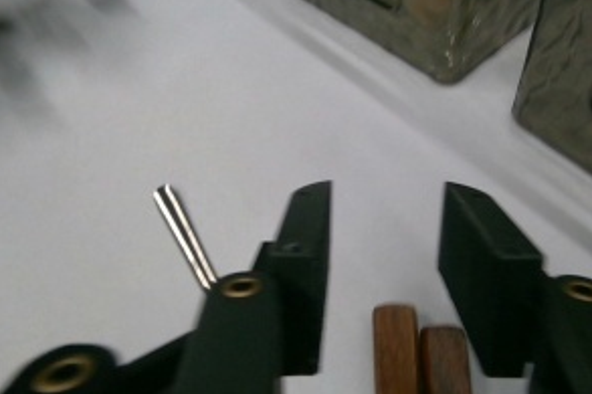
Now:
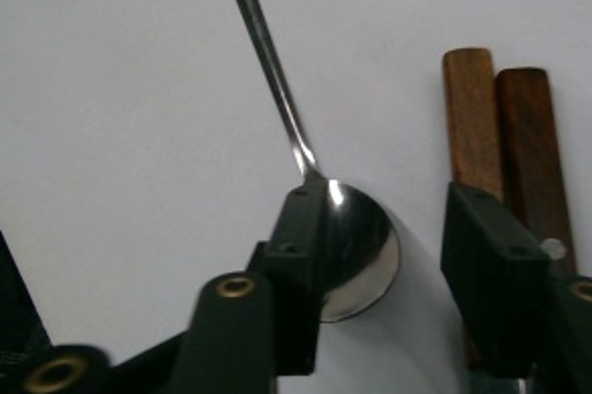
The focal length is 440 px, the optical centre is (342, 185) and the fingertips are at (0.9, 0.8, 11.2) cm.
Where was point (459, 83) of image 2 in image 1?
[385, 344]
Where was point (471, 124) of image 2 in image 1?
[395, 390]
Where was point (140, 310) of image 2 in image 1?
out of view
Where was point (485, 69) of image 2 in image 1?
[409, 328]
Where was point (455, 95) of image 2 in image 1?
[381, 357]
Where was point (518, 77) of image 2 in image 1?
[437, 338]
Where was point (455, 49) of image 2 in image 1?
[382, 305]
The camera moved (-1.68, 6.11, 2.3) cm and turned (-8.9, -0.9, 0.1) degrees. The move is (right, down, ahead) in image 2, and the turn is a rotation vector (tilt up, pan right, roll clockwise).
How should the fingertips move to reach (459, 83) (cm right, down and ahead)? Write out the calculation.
Match in image 1: (385, 344)
Lens distortion: small
Without the rotation = (385, 344) rotated by (8.9, 0.9, -0.1) degrees = (390, 270)
Disparity in y = 270 − 83 = 187 px
Pixels from centre = 270 − 185 = 85 px
Depth = (focal length × move down − pixels from centre × move ahead) ÷ disparity = (440 × 6.11 − 85 × 2.3) ÷ 187 = (2688.4 − 195.5) ÷ 187 = 2492.9 ÷ 187 = 13.3 cm
Right of the camera = (x − centre x) × depth ÷ focal length = (459 − 342) × 13.3 ÷ 440 = 3.5 cm
Down from the camera = (y − centre y) × depth ÷ focal length = (83 − 185) × 13.3 ÷ 440 = -3.1 cm
Offset = (right, down, depth) − fingertips = (3.5, -3.1, 13.3) − (0.9, 0.8, 11.2) = (2.6, -3.9, 2.1) cm
Would closing now pinch that exact spot? no
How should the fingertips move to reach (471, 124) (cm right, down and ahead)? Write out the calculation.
Match in image 1: (395, 390)
Lens distortion: small
Without the rotation = (395, 390) rotated by (8.9, 0.9, -0.1) degrees = (399, 312)
Disparity in y = 312 − 124 = 188 px
Pixels from centre = 312 − 185 = 127 px
Depth = (focal length × move down − pixels from centre × move ahead) ÷ disparity = (440 × 6.11 − 127 × 2.3) ÷ 188 = (2688.4 − 292.1) ÷ 188 = 2396.3 ÷ 188 = 12.7 cm
Right of the camera = (x − centre x) × depth ÷ focal length = (471 − 342) × 12.7 ÷ 440 = 3.7 cm
Down from the camera = (y − centre y) × depth ÷ focal length = (124 − 185) × 12.7 ÷ 440 = -1.8 cm
Offset = (right, down, depth) − fingertips = (3.7, -1.8, 12.7) − (0.9, 0.8, 11.2) = (2.8, -2.6, 1.5) cm
Would closing now pinch that exact spot? no
